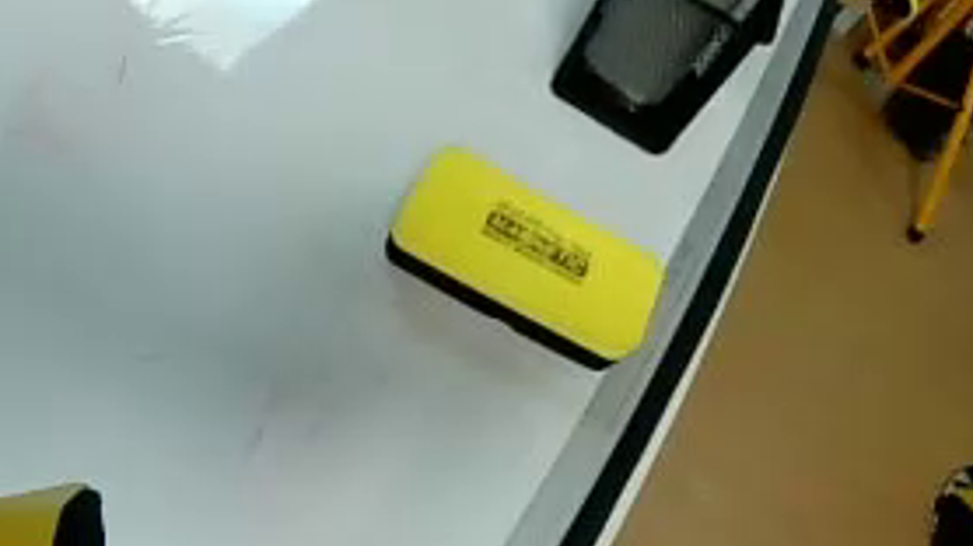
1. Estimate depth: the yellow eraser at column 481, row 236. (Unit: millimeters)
The yellow eraser at column 481, row 236 sits about 291 millimeters away.
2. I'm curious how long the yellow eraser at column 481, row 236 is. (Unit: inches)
About 4.3 inches, I think.
